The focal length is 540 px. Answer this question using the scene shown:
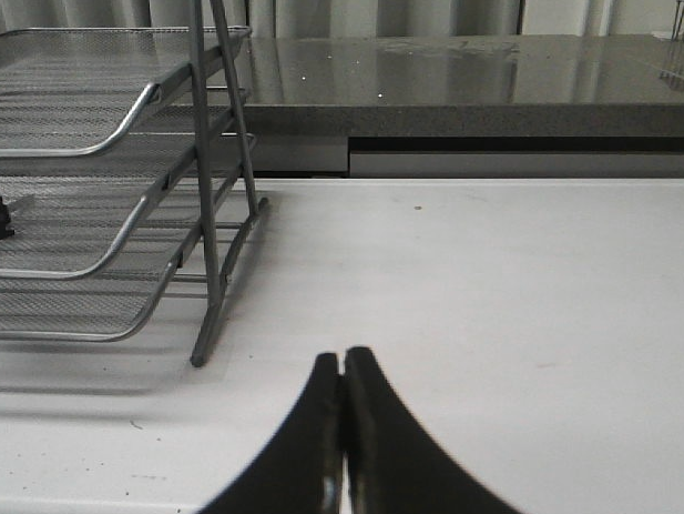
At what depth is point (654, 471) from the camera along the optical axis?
30.9 cm

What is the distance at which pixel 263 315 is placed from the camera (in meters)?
0.439

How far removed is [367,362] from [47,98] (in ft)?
1.352

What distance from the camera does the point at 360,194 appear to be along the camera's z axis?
0.644 m

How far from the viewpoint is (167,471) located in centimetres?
31.2

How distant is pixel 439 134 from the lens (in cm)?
65.0

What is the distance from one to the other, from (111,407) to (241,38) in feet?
1.147

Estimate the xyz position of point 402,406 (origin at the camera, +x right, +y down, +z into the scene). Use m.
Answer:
(0.010, 0.024, 0.089)

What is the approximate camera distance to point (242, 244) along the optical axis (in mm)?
504

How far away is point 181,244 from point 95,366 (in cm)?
10.3

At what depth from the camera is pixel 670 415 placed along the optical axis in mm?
343

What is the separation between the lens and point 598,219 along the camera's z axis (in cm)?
58.4

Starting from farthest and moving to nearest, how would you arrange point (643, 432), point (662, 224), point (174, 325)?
point (662, 224), point (174, 325), point (643, 432)

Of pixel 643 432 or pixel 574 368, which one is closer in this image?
pixel 643 432

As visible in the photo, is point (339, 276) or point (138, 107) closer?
point (138, 107)

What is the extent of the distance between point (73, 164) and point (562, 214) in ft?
1.585

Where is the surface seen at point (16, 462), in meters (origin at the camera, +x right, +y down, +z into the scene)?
(-0.186, 0.117, 0.316)

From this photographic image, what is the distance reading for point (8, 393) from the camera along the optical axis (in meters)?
0.364

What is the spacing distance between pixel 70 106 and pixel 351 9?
3.024 feet

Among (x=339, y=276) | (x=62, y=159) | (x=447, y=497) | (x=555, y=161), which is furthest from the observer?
(x=555, y=161)

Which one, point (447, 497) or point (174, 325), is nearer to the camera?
point (447, 497)

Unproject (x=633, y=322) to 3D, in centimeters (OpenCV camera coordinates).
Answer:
(22.5, 5.0, 42.7)

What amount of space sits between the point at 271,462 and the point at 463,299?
1.309 feet
